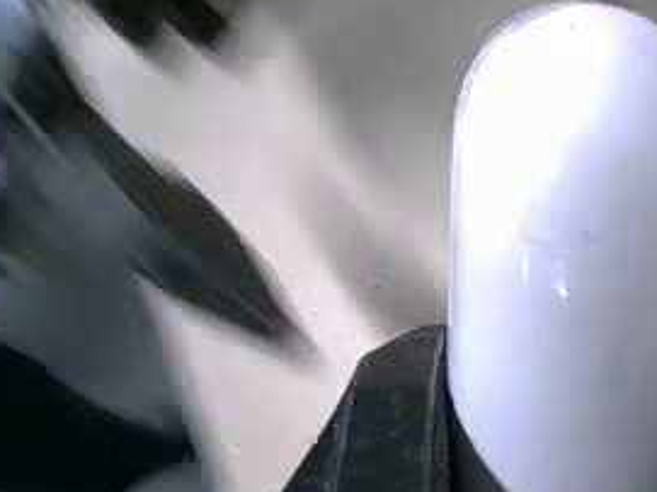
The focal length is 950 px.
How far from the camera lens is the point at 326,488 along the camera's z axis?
67 mm

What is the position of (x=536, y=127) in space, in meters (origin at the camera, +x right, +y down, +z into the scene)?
(0.015, -0.009, 0.068)

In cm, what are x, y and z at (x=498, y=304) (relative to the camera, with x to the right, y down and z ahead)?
(1.3, 0.4, 6.9)

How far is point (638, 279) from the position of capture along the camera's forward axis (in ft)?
0.22

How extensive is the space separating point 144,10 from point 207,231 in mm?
40

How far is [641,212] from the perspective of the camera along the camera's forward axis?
6.6 centimetres

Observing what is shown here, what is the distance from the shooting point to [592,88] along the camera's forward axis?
0.07m

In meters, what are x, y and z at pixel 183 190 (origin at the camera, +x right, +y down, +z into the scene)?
(-0.027, -0.011, 0.189)

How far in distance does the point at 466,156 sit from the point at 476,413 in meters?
0.02

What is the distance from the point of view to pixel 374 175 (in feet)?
0.77

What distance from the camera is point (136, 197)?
16.6 cm

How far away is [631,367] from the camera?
2.64 inches

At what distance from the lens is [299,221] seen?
247 mm

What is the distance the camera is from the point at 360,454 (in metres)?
0.07
